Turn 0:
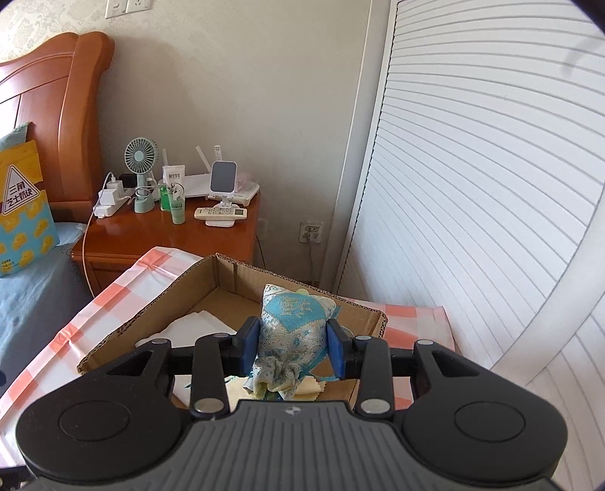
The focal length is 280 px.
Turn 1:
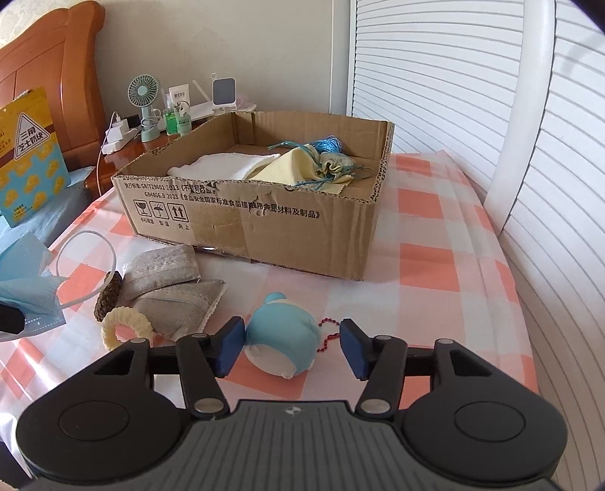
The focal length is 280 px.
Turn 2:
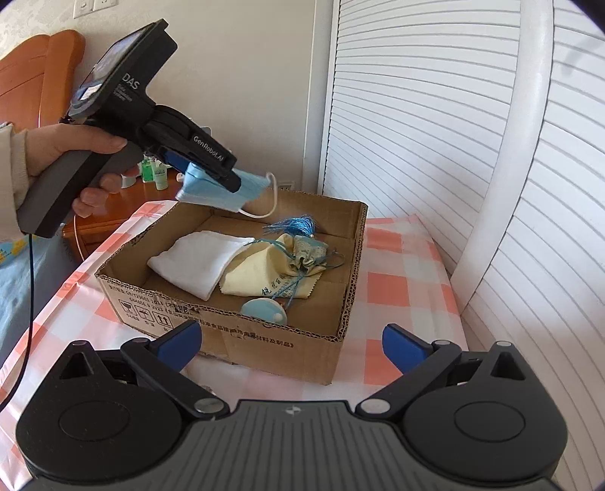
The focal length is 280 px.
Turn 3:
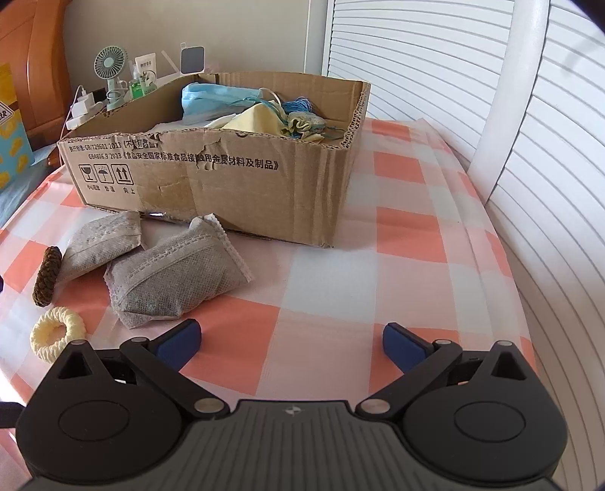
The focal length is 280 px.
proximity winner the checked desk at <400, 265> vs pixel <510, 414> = pixel <510, 414>
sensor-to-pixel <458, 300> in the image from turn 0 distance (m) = 0.40
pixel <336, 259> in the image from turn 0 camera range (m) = 1.11
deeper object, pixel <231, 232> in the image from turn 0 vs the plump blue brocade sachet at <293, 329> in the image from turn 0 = pixel <231, 232> in the image from turn 0
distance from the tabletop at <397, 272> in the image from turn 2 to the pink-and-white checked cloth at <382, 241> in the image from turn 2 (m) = 0.07
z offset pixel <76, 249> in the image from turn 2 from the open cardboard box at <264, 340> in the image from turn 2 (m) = 0.36
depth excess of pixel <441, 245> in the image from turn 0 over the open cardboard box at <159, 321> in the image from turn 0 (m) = 0.15
